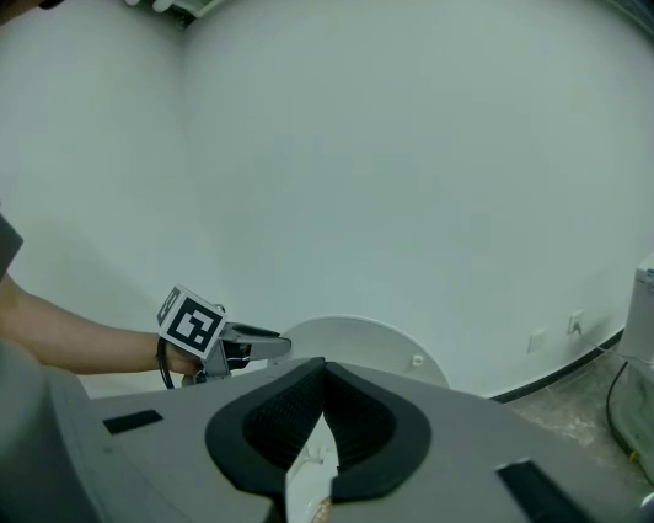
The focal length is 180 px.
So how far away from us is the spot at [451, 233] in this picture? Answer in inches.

About 19.5 inches.

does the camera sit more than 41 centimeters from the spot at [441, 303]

Yes.

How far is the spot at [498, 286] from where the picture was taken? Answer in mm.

About 475 millimeters.

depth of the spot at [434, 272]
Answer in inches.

About 21.0 inches.

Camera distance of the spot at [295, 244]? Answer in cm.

About 63.8 centimeters.

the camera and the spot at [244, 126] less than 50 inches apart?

Yes.

